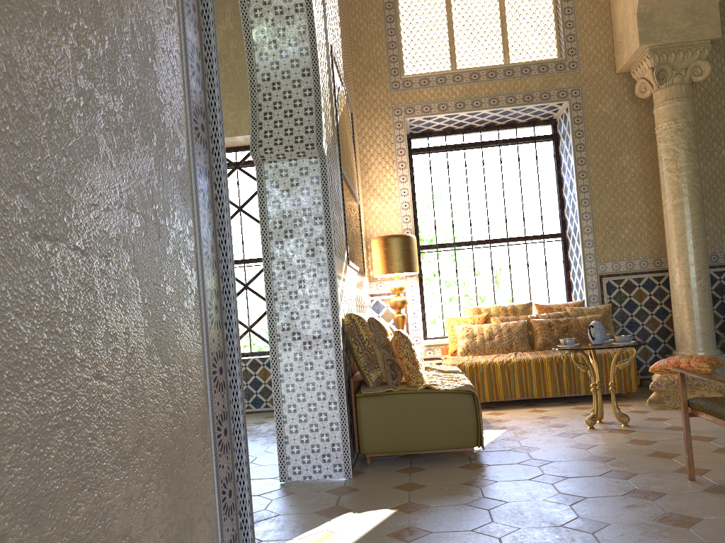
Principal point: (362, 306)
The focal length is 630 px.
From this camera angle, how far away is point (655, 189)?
10.6 metres

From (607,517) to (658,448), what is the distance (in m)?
2.22

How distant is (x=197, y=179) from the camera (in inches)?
91.7

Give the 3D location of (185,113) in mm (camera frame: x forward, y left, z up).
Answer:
(2267, 641, 699)

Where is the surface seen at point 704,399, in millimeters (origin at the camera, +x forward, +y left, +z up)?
(4949, -2697, -738)

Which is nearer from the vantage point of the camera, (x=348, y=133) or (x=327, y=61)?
(x=327, y=61)

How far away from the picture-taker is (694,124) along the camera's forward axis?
976 cm

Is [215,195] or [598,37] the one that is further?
[598,37]

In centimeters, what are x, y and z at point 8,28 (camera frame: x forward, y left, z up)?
(127, 72, 56)

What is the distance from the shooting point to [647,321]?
34.8 feet

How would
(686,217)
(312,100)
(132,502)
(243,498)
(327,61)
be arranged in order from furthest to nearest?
(686,217)
(327,61)
(312,100)
(243,498)
(132,502)

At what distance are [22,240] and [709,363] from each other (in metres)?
8.83

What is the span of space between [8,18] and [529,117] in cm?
1132

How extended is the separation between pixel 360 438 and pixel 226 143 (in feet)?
23.9

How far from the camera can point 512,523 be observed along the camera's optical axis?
439 cm

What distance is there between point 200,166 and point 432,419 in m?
4.44

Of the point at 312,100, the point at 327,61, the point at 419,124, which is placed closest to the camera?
the point at 312,100

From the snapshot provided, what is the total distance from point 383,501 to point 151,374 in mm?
3720

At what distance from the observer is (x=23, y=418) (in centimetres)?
121

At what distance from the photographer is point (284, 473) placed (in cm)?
601

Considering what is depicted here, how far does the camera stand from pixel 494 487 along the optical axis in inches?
209

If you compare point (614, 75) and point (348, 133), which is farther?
point (614, 75)

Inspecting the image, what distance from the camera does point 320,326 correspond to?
19.7 ft
